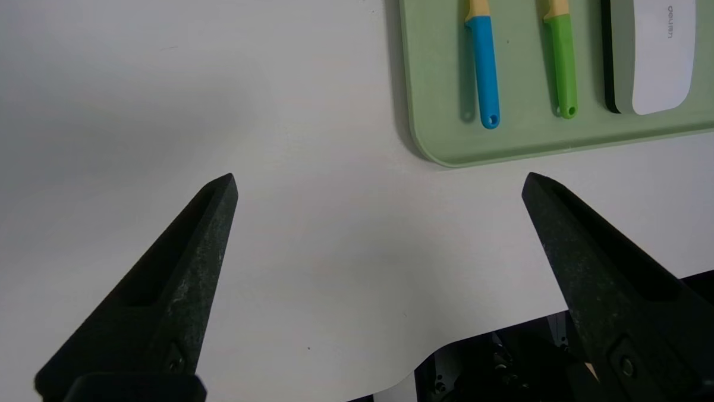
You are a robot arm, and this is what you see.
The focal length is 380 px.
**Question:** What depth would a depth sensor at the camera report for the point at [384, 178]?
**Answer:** The estimated depth of the point at [384, 178] from the camera is 27.5 centimeters.

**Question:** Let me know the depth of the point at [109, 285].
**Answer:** The picture puts the point at [109, 285] at a depth of 23.3 centimeters.

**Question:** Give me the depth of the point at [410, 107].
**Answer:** The camera's distance to the point at [410, 107] comes out to 26.5 centimeters.

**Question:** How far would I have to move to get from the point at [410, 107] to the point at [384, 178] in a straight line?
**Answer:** Measured point to point, the point at [410, 107] and the point at [384, 178] are 5.2 centimeters apart.

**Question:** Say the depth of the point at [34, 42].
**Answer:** The camera is separated from the point at [34, 42] by 20.4 centimeters.

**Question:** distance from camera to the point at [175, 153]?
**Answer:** Seen from the camera, the point at [175, 153] lies at a depth of 23.3 centimeters.

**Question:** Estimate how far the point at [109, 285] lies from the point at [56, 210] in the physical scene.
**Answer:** The direct distance between the point at [56, 210] and the point at [109, 285] works out to 5.4 centimeters.

